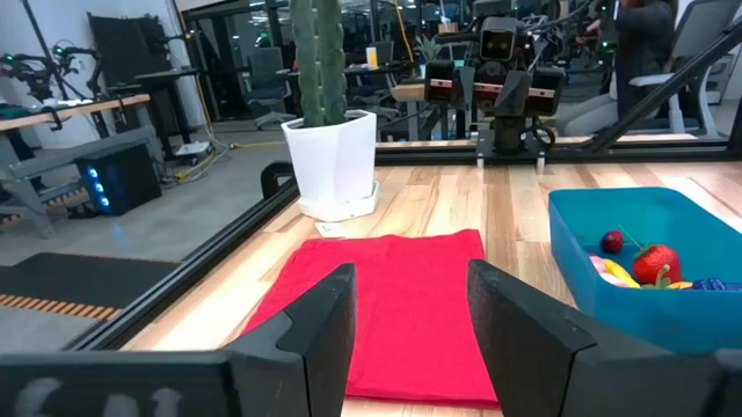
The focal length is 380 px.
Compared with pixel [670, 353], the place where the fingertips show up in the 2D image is higher.
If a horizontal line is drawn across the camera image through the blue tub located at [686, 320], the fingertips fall above it.
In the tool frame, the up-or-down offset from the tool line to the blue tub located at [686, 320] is 102 mm down.
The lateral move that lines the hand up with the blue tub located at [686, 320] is 204 mm right.
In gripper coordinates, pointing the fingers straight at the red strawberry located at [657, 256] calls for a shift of 248 mm right and 99 mm down.
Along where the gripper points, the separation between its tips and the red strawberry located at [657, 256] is 211 mm.
